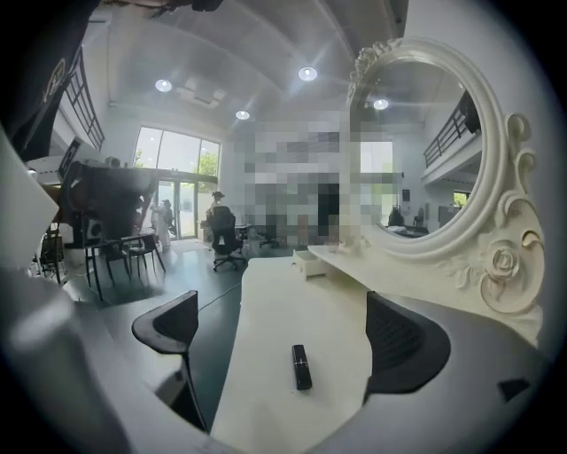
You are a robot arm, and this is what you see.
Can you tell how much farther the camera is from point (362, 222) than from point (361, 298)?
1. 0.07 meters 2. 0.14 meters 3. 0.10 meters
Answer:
3
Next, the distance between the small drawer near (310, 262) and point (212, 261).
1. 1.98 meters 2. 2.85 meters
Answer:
2
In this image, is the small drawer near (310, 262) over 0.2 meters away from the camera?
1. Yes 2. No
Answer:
1
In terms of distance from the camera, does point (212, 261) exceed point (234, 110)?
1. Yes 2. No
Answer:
2
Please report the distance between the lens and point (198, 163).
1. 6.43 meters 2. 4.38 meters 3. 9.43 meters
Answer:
2
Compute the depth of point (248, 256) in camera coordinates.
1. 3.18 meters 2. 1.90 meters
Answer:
1
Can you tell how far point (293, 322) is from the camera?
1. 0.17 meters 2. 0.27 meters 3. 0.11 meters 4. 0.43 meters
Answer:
2
